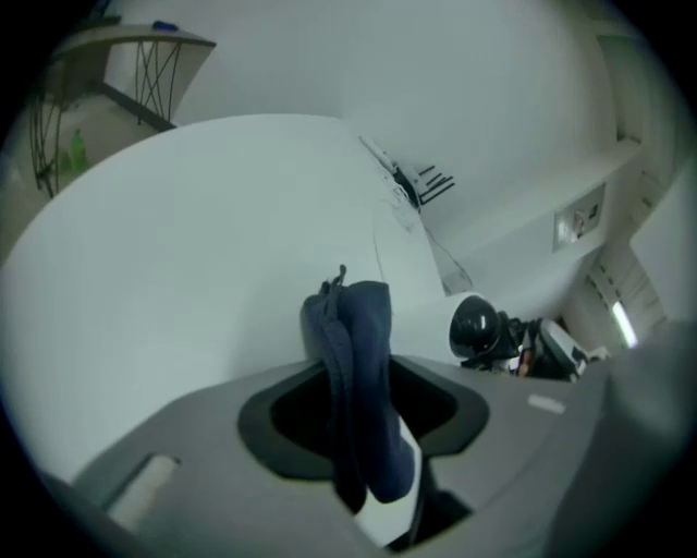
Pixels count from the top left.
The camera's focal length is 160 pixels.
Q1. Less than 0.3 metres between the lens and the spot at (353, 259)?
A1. Yep

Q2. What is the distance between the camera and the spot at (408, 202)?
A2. 67.0 centimetres

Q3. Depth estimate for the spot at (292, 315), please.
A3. 10.6 centimetres

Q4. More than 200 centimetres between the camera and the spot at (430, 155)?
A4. Nope

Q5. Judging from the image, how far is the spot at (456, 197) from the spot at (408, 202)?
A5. 44.8 centimetres

